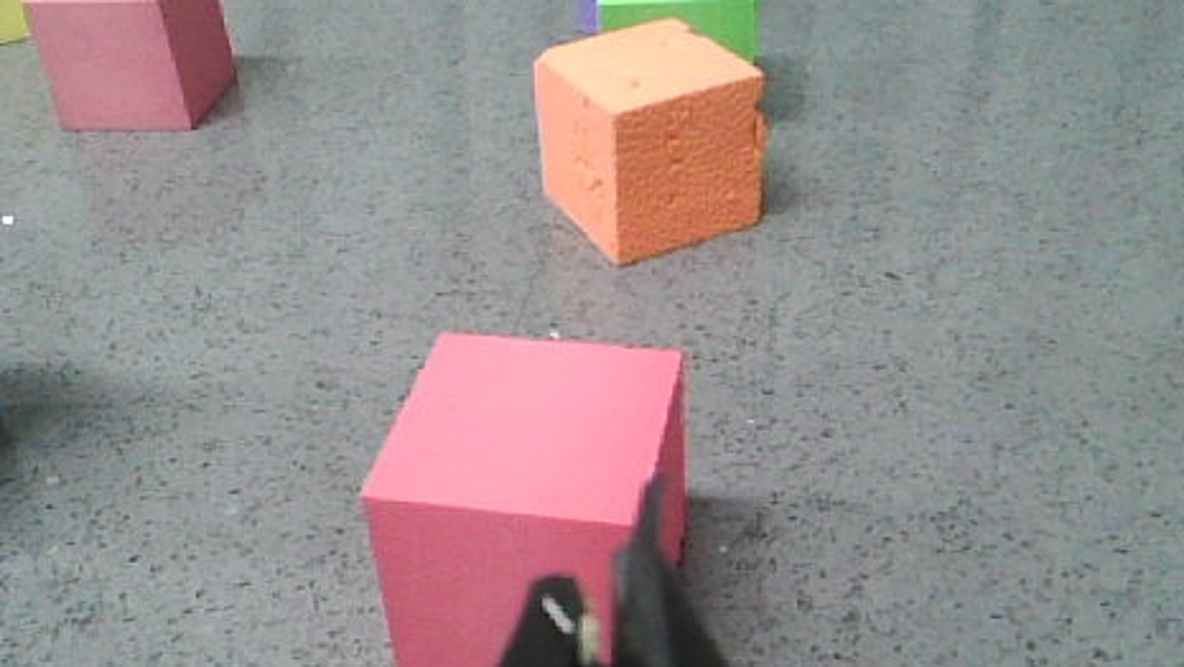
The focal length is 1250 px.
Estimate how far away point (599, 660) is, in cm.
10.2
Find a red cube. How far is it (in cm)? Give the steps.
Location: (128, 34)
Opposite edges: (38, 43), (229, 37)
Apparent size = √((229 - 38)² + (43 - 37)²) = 191 px
Actual size ≈ 8.2 cm
Distance = focal length × actual size / apparent size = 1250 × 8.2 / 191 = 53.7 cm
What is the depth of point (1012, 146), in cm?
50.2
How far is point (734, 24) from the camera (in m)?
0.496
